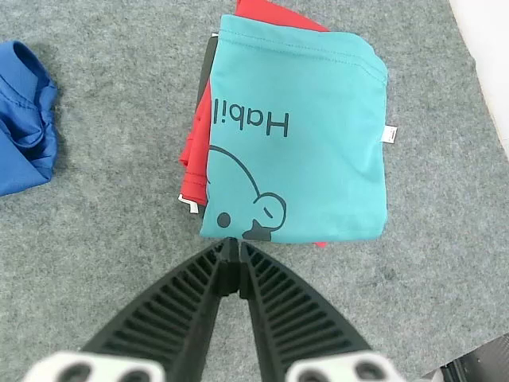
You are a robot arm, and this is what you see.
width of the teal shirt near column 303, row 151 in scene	13.6 cm
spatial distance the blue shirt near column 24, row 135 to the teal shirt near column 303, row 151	20.9 cm
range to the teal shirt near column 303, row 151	27.8 cm
